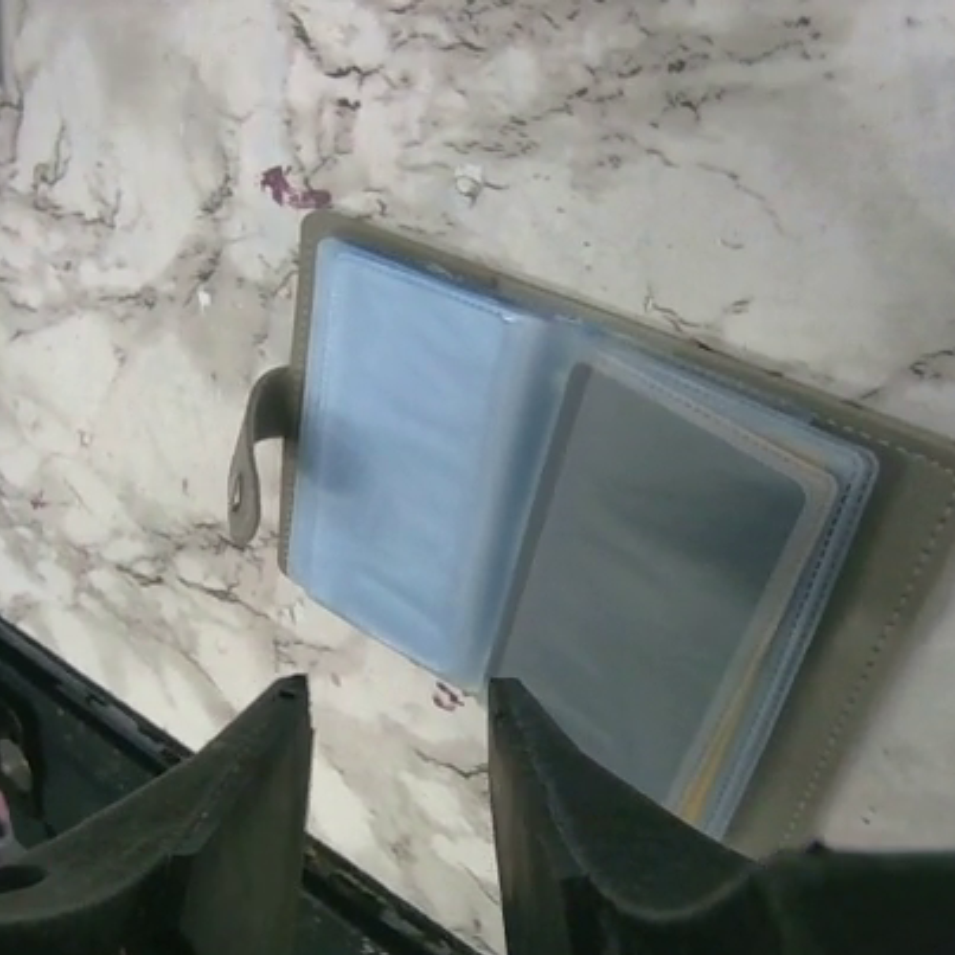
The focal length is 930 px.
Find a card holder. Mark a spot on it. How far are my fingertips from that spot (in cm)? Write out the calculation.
Where the fingertips would meet: at (397, 697), depth ≈ 14.9 cm
Card holder: at (555, 496), depth ≈ 20.7 cm
Forward = object depth - fingertip depth = 20.7 - 14.9 = 5.8 cm
Right of the fingertips ≈ 3.3 cm
Down from the fingertips ≈ -3.7 cm
Straight-line distance = √(forward² + right² + down²) = √(5.8² + 3.3² + (-3.7)²) = 7.6 cm
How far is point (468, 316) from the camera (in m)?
0.196
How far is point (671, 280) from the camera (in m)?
0.176
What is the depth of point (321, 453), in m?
0.232
